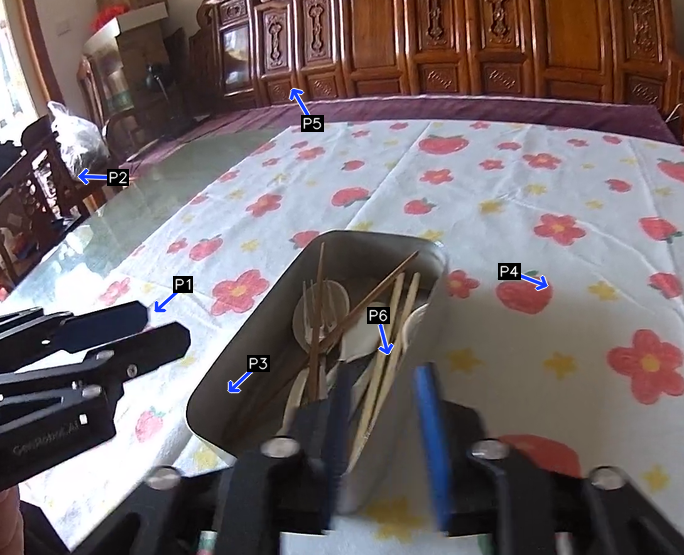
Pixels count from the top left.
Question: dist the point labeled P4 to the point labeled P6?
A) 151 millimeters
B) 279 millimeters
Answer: A

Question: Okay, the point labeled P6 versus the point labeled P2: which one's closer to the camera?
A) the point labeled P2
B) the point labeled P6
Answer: B

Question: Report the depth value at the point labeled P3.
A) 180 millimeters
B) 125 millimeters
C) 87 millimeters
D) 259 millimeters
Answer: D

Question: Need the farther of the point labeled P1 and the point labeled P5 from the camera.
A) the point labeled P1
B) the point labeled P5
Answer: B

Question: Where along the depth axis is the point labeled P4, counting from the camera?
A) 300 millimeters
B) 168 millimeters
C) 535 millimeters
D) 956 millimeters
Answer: A

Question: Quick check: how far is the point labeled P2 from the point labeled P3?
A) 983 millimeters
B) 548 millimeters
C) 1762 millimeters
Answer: C

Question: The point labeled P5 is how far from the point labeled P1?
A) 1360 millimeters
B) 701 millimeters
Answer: A

